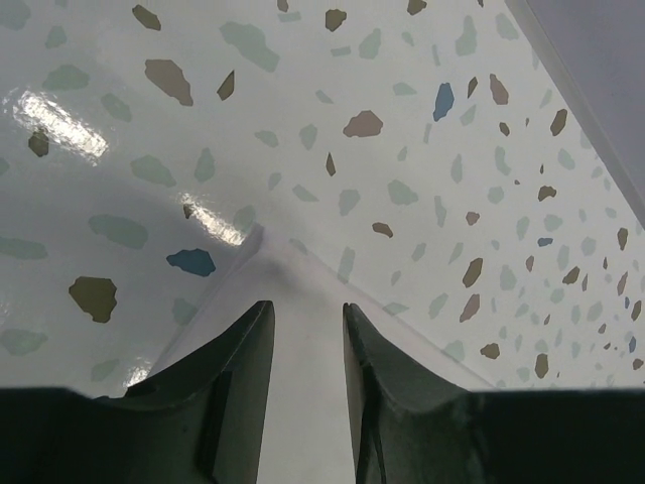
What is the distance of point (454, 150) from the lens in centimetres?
22.2

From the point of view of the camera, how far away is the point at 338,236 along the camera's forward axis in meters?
0.20

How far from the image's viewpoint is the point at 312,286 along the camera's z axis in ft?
0.64

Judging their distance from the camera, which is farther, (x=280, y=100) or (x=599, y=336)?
(x=599, y=336)

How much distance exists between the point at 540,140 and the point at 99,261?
0.854ft

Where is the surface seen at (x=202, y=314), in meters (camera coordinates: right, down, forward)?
(-0.055, 0.030, 0.170)

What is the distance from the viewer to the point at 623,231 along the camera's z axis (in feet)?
1.04

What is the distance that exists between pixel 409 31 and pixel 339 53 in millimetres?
44

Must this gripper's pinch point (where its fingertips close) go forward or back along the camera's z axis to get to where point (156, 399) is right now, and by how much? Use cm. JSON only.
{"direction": "back", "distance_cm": 8.6}

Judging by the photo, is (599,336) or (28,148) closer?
(28,148)

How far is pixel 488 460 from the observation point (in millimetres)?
30

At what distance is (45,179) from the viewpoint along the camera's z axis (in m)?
0.14

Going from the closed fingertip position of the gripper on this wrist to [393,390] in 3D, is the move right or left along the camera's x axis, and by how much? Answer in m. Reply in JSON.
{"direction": "right", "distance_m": 0.020}

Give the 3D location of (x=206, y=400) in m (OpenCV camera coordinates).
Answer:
(-0.020, 0.026, 0.065)

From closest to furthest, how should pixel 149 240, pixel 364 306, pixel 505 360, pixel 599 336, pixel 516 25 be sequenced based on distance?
1. pixel 149 240
2. pixel 364 306
3. pixel 516 25
4. pixel 505 360
5. pixel 599 336

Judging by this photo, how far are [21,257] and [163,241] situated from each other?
48 millimetres

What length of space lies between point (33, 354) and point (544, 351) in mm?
310

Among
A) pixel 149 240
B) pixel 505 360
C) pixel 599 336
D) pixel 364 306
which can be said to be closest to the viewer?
pixel 149 240

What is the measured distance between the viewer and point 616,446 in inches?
1.23

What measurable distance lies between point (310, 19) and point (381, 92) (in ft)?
0.15

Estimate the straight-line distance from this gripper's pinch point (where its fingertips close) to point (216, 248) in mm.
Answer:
51

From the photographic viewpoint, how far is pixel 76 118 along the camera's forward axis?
0.458 ft

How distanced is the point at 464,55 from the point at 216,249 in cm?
16.9

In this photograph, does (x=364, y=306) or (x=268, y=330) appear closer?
(x=268, y=330)

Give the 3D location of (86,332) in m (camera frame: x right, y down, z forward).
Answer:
(-0.094, 0.034, 0.151)

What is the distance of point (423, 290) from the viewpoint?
227mm

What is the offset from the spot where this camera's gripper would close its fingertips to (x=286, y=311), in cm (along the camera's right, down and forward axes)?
(-1.2, 0.7, 4.1)
